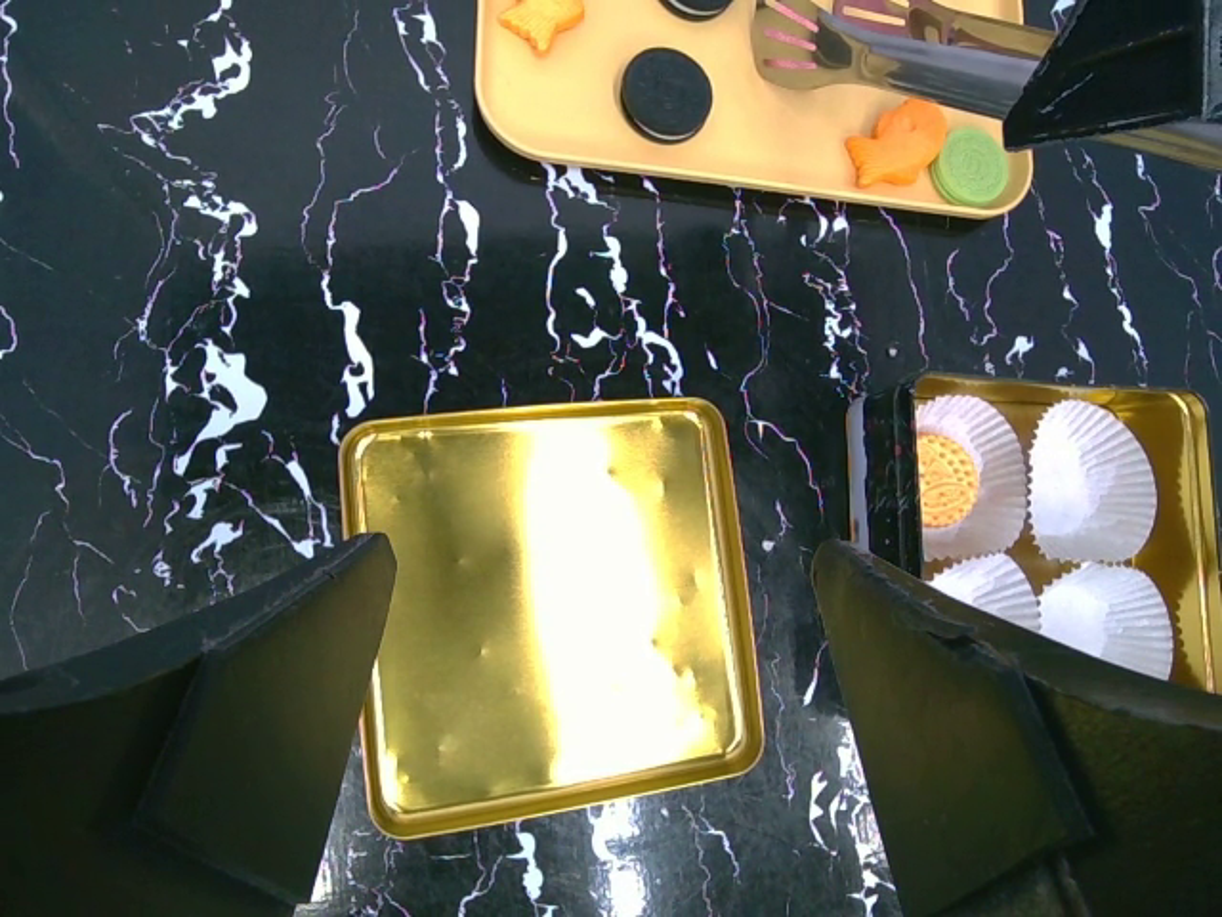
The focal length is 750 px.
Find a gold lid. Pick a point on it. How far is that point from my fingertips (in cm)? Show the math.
Where the fingertips would meet: at (604, 562), depth ~ 14.9 cm
Gold lid: at (545, 612), depth ~ 33.6 cm
Forward = object depth - fingertip depth = 33.6 - 14.9 = 18.7 cm
Right of the fingertips ~ -2.9 cm
Down from the fingertips ~ 4.7 cm
Total distance = sqrt(forward**2 + right**2 + down**2) = sqrt(18.7**2 + (-2.9)**2 + 4.7**2) = 19.5 cm
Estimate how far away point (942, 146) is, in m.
0.401
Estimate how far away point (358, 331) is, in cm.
33.3
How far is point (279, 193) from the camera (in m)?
0.333
